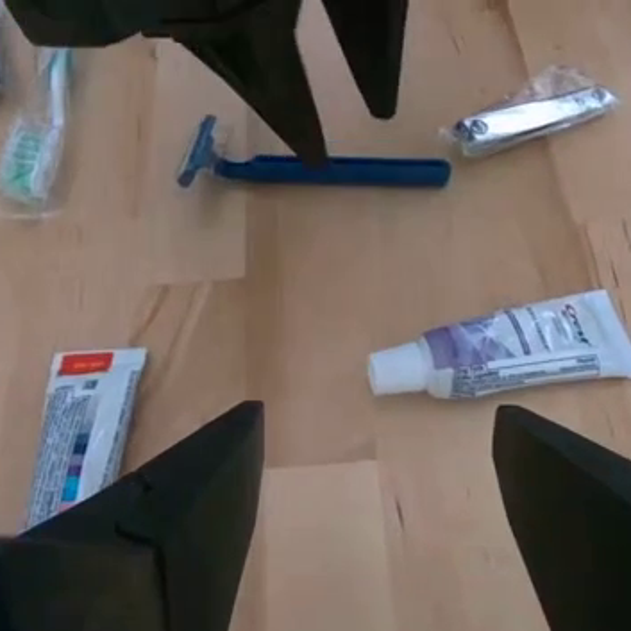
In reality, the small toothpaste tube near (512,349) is 2.8 cm wide.
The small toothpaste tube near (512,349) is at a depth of 20.2 cm.
